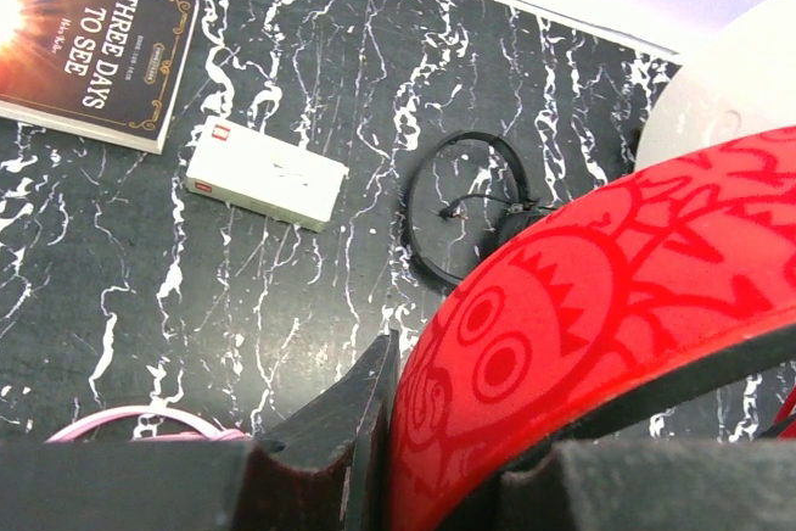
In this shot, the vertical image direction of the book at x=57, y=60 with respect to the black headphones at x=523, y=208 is up.
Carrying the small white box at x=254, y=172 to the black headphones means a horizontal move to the right in the frame.
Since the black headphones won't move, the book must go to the right in the image to meet it.
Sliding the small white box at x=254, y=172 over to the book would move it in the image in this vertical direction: up.
